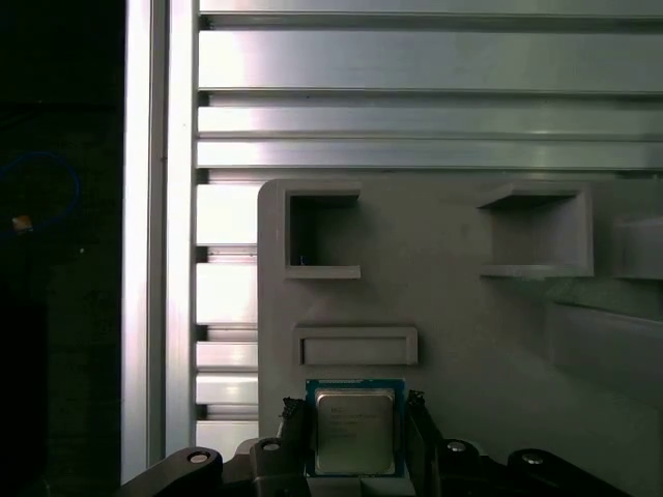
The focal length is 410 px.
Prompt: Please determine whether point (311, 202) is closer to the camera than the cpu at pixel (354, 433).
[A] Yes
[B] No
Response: [B]

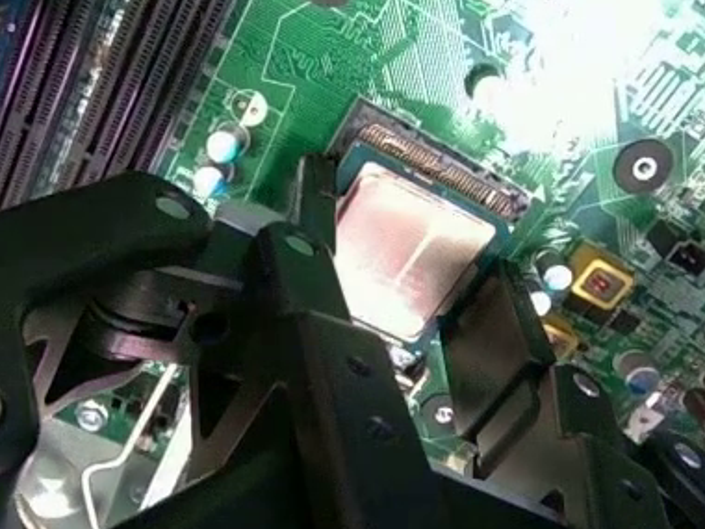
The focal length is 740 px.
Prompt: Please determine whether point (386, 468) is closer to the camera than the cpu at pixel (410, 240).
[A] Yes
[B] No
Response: [A]

